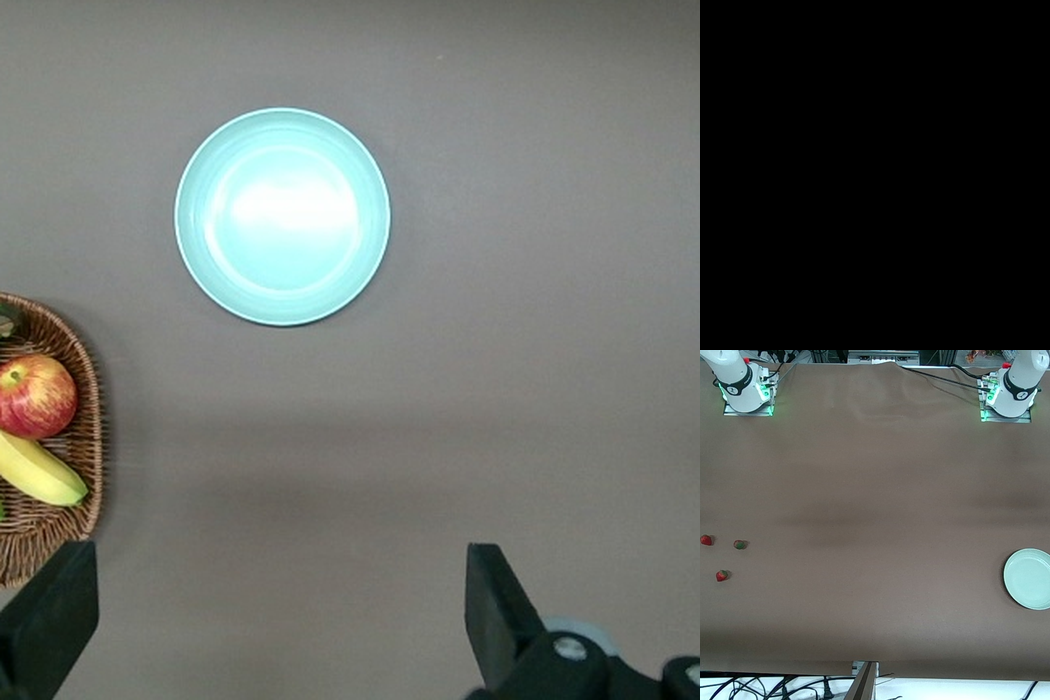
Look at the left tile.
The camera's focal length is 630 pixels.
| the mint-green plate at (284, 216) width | 19.9cm |
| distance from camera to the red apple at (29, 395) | 53.2cm |
